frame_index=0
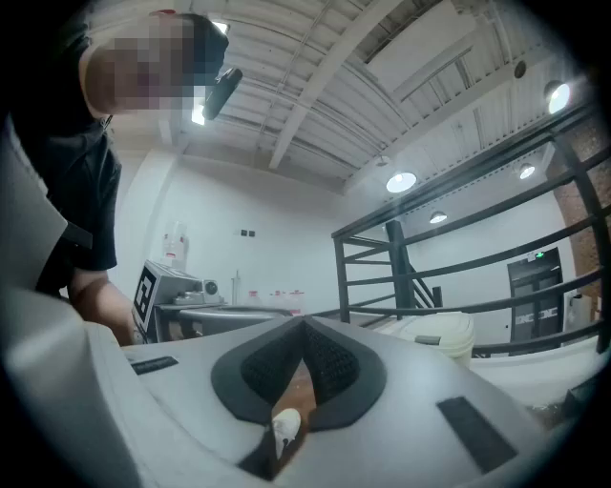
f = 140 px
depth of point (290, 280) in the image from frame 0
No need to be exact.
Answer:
Estimated at 2.4 meters.
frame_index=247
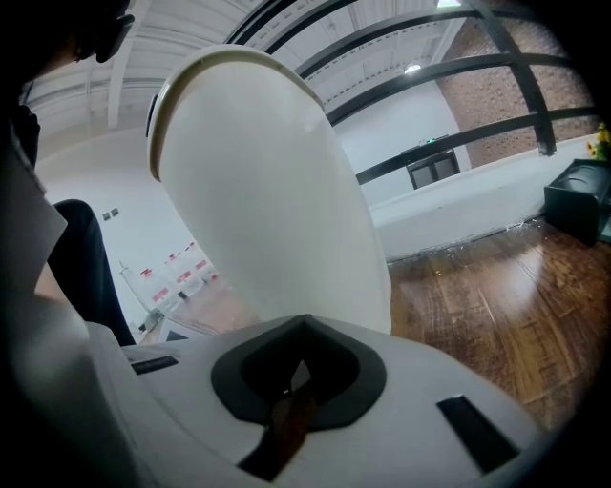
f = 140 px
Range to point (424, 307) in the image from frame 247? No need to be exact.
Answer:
I'd estimate 0.2 meters.
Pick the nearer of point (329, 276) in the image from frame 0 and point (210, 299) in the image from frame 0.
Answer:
Point (210, 299) in the image from frame 0 is nearer the lens.
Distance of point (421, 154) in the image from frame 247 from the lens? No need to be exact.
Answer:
0.3 meters or so.
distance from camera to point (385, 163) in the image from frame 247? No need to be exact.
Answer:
About 0.3 meters.
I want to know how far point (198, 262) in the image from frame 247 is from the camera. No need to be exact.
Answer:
Estimated at 1.7 meters.
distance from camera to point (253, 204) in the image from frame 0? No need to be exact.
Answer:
About 2.6 meters.
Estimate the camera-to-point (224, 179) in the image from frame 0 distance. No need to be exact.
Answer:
Its depth is about 2.5 meters.
